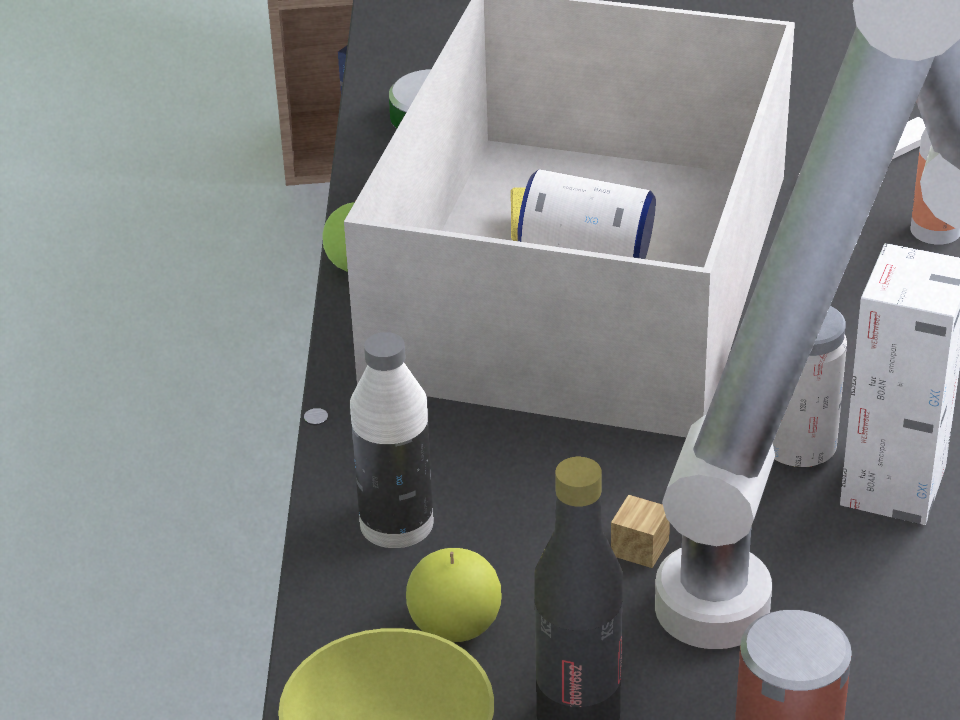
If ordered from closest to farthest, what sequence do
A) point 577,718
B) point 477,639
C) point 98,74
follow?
point 577,718
point 477,639
point 98,74

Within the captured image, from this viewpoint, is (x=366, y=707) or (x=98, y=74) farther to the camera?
(x=98, y=74)

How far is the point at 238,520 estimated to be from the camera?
288.2 cm

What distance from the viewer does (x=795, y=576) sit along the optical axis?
5.459 feet

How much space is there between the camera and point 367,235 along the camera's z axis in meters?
1.758

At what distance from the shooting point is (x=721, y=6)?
2356mm

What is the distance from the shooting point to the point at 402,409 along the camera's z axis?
162.3 cm

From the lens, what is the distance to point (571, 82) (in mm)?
2085

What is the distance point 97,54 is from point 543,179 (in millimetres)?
2108

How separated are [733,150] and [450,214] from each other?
27.9 centimetres

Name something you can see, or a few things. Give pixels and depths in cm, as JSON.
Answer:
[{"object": "block", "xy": [639, 531], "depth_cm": 165.8}, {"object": "box", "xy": [903, 384], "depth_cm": 163.0}]

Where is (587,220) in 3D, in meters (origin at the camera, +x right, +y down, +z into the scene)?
(0.093, -0.121, 1.890)

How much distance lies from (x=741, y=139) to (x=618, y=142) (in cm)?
12.2

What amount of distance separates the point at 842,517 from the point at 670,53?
533 millimetres

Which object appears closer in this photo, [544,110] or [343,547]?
[343,547]

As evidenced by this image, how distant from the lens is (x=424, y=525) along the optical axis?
1701 mm

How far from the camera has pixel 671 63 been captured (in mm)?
2042

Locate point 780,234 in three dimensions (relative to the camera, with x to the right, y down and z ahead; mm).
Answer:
(193, -81, 1397)
